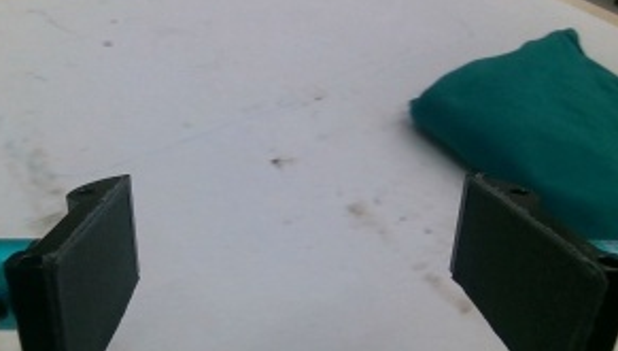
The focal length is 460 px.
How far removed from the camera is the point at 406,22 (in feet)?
1.450

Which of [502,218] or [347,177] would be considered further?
[347,177]

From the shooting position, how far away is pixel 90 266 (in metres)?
0.076

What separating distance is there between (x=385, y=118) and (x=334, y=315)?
0.159 meters

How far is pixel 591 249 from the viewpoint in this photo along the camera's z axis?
7.9 centimetres

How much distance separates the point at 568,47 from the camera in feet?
1.234

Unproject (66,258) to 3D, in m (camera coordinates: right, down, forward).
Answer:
(-0.038, 0.013, 0.068)

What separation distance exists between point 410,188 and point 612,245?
0.601ft

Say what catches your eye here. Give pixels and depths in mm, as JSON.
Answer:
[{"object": "cloth", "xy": [582, 137], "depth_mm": 291}]

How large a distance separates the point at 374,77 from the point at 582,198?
0.158 m

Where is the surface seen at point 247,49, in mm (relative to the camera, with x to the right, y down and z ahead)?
(-46, -92, 341)

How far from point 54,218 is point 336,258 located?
131 mm

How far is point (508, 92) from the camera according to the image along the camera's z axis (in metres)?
0.308

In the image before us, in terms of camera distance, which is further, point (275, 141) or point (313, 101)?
point (313, 101)

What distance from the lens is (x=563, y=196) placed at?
0.259 m

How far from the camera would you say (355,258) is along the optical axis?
0.222m

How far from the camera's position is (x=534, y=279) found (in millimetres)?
85

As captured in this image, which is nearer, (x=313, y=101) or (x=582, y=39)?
(x=313, y=101)
